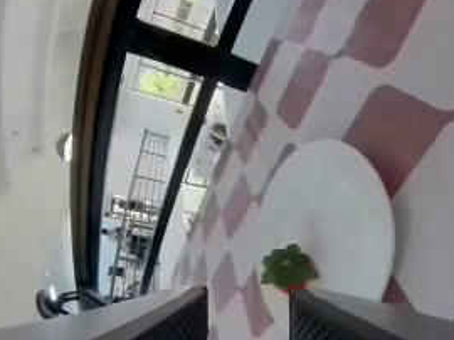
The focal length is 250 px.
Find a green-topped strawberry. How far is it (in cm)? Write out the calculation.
Position in the image: (290, 266)
Opposite edges: (261, 278), (313, 261)
Span in the image = sqrt((313 - 261)^2 + (278 - 261)^2) = 55 px
Real span ≈ 3.9 cm
Distance = focal length * real span / span in the image = 250 * 3.9 / 55 = 17.7 cm
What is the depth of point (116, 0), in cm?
33.6
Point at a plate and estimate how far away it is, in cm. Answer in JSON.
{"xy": [340, 212], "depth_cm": 17.4}
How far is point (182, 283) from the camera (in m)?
0.51
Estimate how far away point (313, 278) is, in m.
0.17
